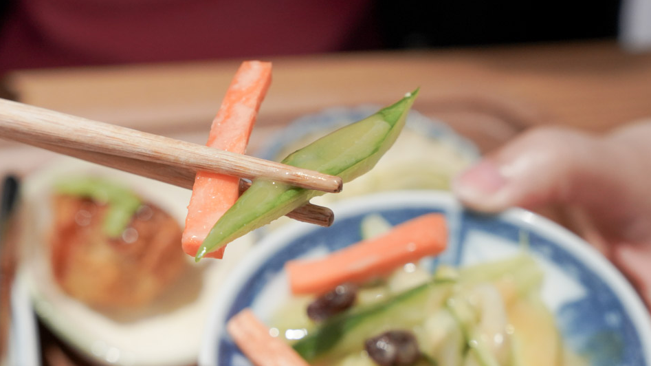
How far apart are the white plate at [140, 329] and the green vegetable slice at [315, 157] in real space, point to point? approximately 141 millimeters
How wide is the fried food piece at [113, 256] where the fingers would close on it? approximately 46 millimeters
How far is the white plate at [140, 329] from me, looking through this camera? approximately 275 millimeters
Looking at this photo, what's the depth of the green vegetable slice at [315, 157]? approximately 157 millimeters
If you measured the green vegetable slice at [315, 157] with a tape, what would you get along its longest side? approximately 53 millimeters
